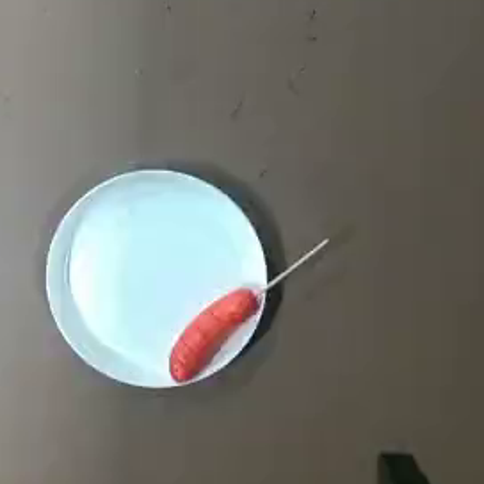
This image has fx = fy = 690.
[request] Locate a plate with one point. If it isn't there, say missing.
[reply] (132, 269)
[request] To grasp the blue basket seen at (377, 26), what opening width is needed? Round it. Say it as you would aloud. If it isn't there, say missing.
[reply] missing
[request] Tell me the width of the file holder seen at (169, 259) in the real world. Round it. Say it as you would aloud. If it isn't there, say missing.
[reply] missing
